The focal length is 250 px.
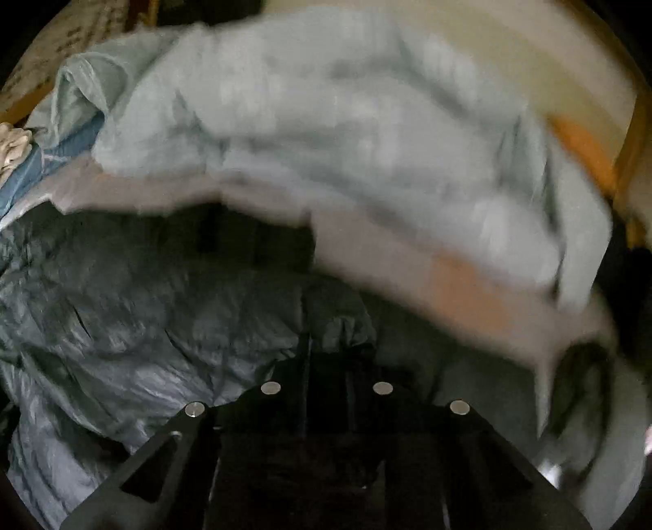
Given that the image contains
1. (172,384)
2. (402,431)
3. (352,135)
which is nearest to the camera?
(402,431)

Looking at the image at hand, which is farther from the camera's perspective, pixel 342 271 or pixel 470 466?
pixel 342 271

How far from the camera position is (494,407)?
4.77 inches

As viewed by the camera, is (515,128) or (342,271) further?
(515,128)

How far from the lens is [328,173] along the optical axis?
0.289 meters

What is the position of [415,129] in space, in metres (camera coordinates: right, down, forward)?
(0.103, -0.166, 0.239)

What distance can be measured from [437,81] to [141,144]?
0.486 m

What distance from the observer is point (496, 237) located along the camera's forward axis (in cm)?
26.0

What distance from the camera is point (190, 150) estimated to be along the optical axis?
315 mm

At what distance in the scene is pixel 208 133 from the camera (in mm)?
304

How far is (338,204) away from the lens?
315 millimetres

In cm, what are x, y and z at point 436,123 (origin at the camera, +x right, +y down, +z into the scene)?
(13.8, -18.9, 25.0)

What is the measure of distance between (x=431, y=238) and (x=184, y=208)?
0.289 m

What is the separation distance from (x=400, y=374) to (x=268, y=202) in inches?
10.35

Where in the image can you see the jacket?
(142, 326)

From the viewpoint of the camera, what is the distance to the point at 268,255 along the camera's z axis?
0.693 ft

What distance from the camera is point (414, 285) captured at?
0.262m

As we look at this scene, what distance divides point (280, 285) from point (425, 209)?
0.607 ft
